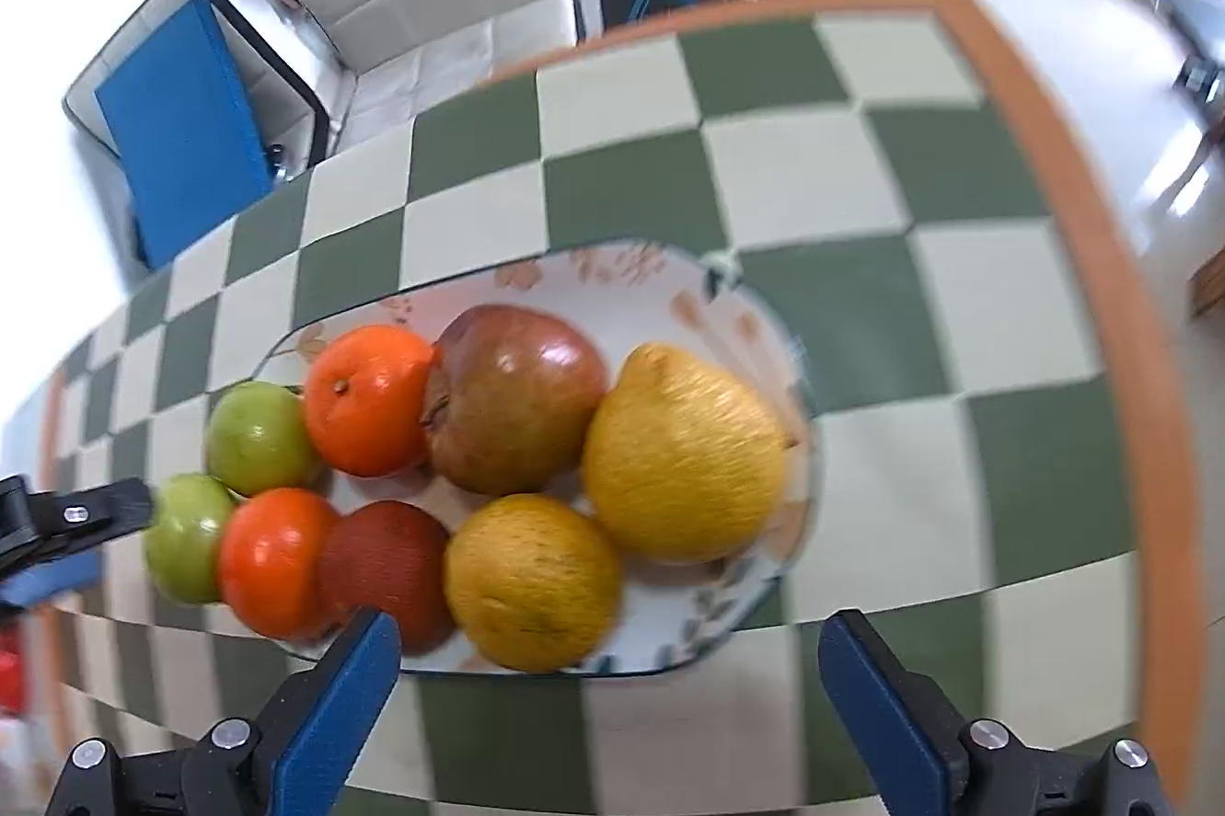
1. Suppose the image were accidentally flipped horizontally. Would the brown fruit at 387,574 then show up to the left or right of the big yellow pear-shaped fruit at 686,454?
right
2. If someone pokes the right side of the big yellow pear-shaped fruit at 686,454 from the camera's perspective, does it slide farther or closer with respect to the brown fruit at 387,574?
closer
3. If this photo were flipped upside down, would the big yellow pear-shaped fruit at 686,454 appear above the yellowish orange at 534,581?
no
